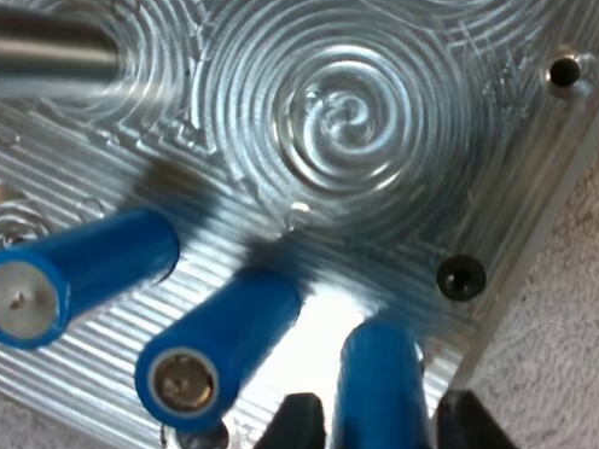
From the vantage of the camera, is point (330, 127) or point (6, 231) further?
point (6, 231)

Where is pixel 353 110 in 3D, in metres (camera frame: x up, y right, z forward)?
(0.024, 0.011, 0.155)

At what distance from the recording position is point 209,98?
0.529ft

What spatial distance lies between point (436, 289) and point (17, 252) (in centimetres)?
8.4

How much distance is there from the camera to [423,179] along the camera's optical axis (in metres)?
0.155

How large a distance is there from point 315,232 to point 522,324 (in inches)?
3.36

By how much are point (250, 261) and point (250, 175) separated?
19 mm

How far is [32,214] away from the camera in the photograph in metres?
0.176

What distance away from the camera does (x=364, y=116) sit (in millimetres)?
155

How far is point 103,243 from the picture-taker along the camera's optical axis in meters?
0.143

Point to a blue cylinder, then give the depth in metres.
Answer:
[383, 410], 0.112 metres

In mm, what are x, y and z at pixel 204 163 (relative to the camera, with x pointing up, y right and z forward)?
(13, -21, 164)

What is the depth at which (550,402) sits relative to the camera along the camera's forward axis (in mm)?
216

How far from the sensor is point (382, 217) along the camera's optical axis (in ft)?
0.519

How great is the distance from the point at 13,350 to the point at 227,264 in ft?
0.195

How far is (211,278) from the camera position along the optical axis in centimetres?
16.9

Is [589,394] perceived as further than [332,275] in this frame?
Yes

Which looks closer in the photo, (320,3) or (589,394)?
(320,3)
